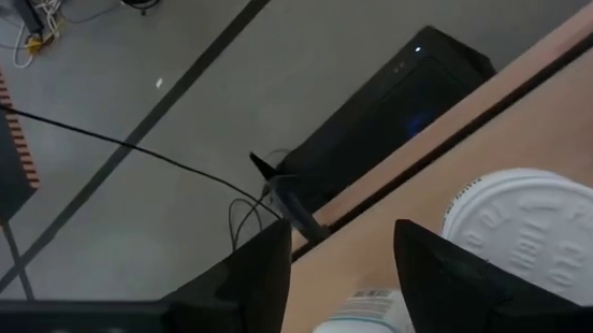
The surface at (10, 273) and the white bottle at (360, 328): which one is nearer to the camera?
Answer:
The white bottle at (360, 328)
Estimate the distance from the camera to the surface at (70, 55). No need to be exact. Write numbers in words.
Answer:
Two hundred three centimetres
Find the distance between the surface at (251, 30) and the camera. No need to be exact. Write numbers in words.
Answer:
One hundred forty-six centimetres
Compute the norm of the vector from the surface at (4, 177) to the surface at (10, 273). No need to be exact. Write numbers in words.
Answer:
Sixty centimetres
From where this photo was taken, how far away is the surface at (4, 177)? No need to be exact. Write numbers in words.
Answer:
Two hundred thirty centimetres
